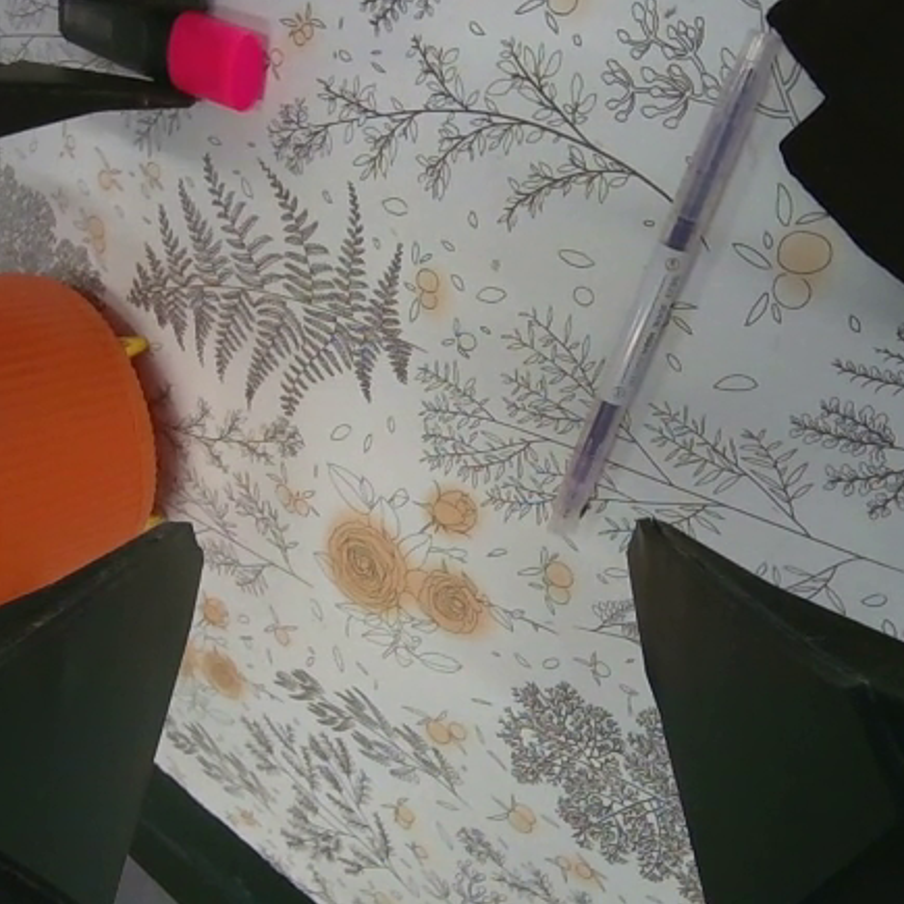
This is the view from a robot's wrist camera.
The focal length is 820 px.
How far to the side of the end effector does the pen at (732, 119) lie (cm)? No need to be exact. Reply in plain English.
The side-to-side move that centers the gripper on the pen is 8 centimeters to the right.
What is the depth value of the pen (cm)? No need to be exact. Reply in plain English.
From the lens, the pen is about 20 centimeters away.
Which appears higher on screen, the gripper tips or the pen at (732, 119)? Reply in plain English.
The pen at (732, 119) is higher in the photo.
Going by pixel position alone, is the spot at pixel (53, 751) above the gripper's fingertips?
No.
